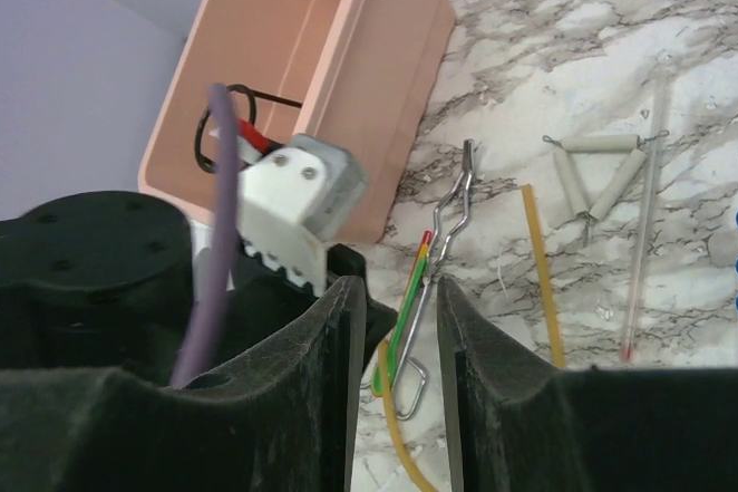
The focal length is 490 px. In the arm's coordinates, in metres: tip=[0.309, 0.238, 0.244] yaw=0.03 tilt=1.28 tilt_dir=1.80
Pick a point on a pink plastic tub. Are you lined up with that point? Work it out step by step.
Pink plastic tub: at (342, 7)
Spot straight below the gripper: (600, 349)
Gap right in the picture ≈ -0.102 m
Gap up in the picture ≈ 0.223 m
Picture right, in the arm's axes = (cos(yaw), sin(yaw)) = (cos(0.03), sin(0.03)) = (1.000, 0.030)
Picture up, in the arm's axes = (-sin(yaw), cos(yaw)) = (-0.030, 1.000)
Move = gap right × picture right + gap up × picture up = -0.102 × (1.000, 0.030) + 0.223 × (-0.030, 1.000) = (-0.109, 0.220) m
New position = tip + move = (0.309, 0.238) + (-0.109, 0.220) = (0.200, 0.458) m
Distance to move = √((-0.109)² + 0.220²) = 0.246 m
Lined up (within 0.02 m)? 0.246 ≥ 0.02, so no
